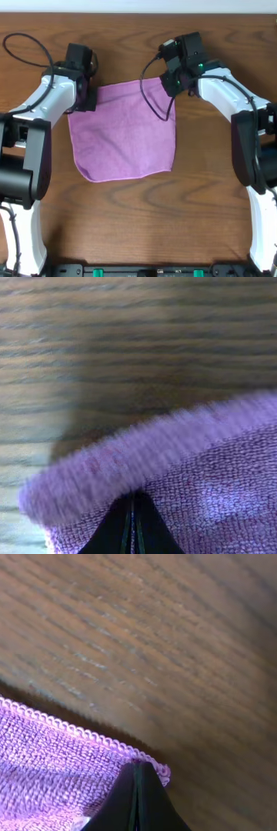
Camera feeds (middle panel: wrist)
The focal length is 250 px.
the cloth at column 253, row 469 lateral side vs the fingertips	right
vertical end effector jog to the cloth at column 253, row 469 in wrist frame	up by 1.7 cm
